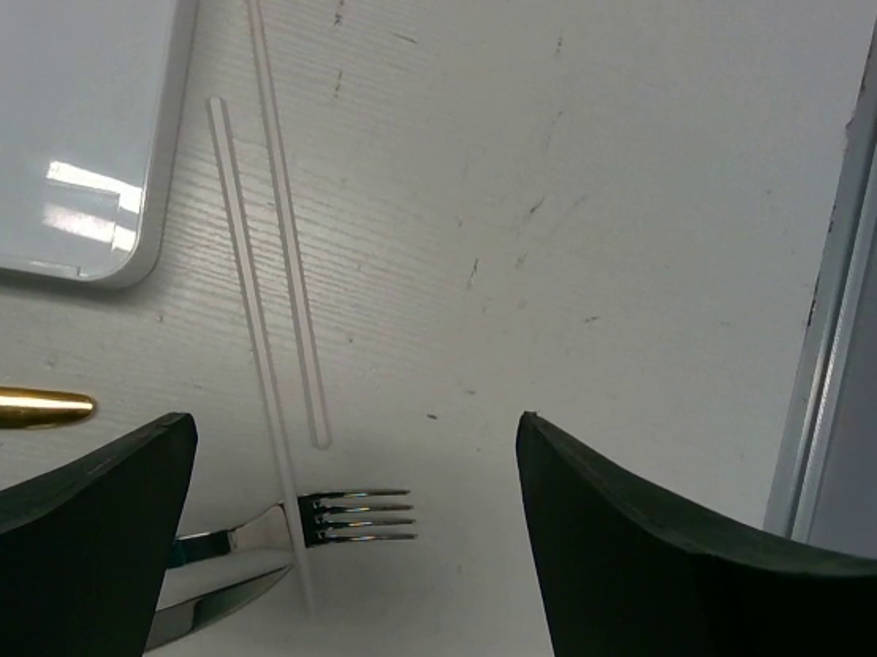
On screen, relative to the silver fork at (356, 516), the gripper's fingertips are higher.
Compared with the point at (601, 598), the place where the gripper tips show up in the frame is higher.
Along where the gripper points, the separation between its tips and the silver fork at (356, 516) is 4.2 centimetres.
